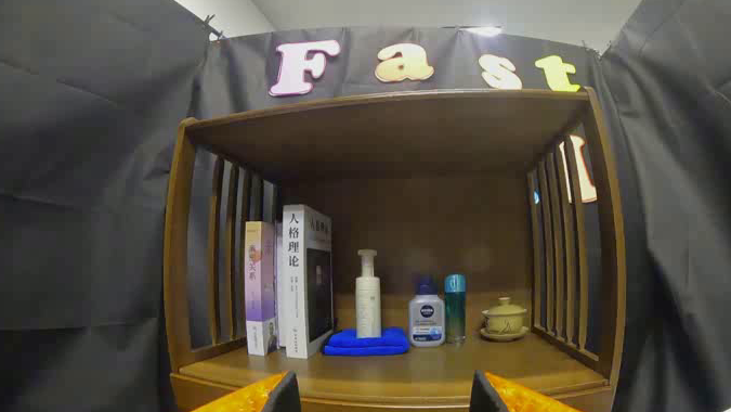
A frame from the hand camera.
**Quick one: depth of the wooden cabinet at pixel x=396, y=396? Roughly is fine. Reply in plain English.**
The picture puts the wooden cabinet at pixel x=396, y=396 at a depth of 33 cm.

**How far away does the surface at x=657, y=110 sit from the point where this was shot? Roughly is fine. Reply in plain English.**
The surface at x=657, y=110 sits 105 cm from the camera.

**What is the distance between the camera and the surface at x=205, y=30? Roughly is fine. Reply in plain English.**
Relative to the camera, the surface at x=205, y=30 sits at a depth of 149 cm.

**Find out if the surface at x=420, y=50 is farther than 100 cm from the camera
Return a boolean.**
True

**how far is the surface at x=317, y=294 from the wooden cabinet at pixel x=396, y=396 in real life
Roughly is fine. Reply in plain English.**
The distance of the wooden cabinet at pixel x=396, y=396 from the surface at x=317, y=294 is about 27 cm.

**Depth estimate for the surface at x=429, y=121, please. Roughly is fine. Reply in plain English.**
Along the camera's viewing axis, the surface at x=429, y=121 is 49 cm out.

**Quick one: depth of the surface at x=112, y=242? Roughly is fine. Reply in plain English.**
The range from the camera to the surface at x=112, y=242 is 82 cm.

